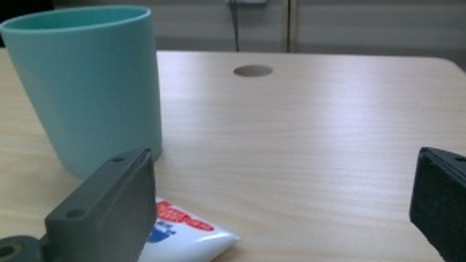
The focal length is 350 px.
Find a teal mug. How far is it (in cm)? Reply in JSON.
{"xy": [82, 50], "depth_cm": 18.4}
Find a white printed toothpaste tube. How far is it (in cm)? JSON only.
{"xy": [188, 240], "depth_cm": 16.0}
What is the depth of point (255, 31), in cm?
145.9
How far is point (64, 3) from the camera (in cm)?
152.8
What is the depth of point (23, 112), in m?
0.342
